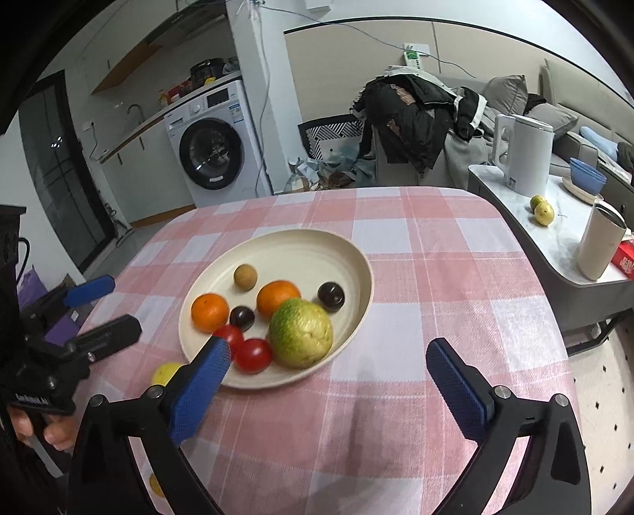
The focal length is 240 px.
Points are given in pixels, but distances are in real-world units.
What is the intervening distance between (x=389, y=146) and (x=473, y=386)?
117.3 cm

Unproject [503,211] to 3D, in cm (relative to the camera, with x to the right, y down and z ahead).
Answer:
(47.0, -16.6, 50.9)

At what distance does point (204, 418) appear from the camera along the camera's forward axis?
0.543 feet

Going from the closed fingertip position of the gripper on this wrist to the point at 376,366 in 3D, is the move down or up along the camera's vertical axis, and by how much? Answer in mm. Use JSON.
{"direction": "down", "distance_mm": 39}

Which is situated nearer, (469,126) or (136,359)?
(136,359)

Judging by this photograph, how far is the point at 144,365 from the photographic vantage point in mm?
212

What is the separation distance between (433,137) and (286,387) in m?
1.226

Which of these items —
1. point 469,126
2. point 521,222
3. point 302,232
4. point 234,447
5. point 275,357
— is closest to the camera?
point 234,447

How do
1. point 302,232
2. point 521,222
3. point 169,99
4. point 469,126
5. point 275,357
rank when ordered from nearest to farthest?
point 275,357 < point 302,232 < point 521,222 < point 469,126 < point 169,99

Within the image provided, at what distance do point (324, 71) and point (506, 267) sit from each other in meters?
2.231

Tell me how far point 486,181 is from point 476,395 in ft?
2.605

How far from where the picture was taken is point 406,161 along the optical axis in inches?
40.66

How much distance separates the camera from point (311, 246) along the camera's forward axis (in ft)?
0.975

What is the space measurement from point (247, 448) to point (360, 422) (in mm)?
90

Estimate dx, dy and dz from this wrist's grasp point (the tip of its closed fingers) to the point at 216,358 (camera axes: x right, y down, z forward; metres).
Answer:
(-0.051, 0.002, -0.032)

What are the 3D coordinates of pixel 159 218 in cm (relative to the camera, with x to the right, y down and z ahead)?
(-173.3, -56.9, 202.2)

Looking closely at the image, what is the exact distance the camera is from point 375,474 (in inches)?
4.77

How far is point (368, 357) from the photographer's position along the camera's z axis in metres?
0.193

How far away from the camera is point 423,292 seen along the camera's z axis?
23.3 cm

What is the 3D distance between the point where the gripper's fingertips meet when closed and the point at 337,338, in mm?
78

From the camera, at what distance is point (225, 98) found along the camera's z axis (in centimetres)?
108.3

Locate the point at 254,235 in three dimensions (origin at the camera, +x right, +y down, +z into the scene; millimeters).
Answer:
(-115, -61, 371)

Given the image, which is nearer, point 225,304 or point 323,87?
point 225,304

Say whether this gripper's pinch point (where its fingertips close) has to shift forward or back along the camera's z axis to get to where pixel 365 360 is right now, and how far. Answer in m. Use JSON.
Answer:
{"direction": "forward", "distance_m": 0.062}

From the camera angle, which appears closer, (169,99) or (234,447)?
(234,447)

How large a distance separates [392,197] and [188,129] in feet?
5.119

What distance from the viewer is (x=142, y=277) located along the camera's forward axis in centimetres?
34.6
